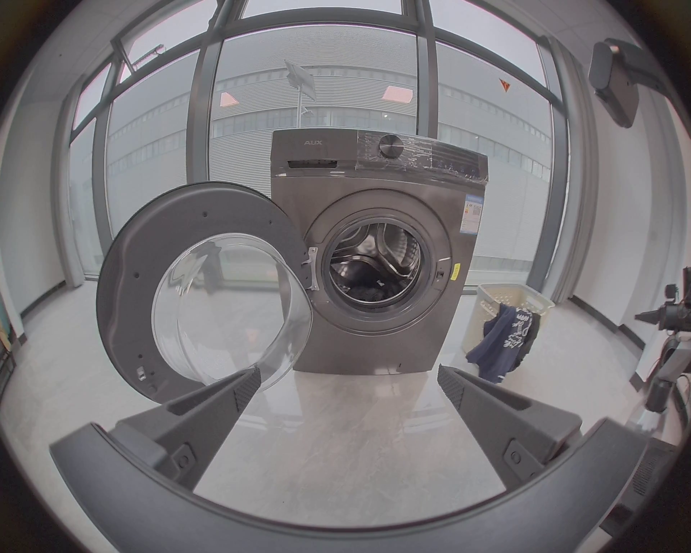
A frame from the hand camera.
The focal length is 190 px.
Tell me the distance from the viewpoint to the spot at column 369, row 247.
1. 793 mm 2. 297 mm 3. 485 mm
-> 1.
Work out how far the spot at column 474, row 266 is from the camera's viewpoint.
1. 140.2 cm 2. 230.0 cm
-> 1.
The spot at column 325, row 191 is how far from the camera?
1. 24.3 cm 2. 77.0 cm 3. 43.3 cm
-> 3.
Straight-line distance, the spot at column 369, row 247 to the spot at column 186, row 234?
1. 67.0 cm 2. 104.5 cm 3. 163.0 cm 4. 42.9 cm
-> 1.
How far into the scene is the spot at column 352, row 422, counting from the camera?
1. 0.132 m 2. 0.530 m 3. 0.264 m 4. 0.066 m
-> 2.
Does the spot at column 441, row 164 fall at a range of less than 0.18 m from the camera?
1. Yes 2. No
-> 2.
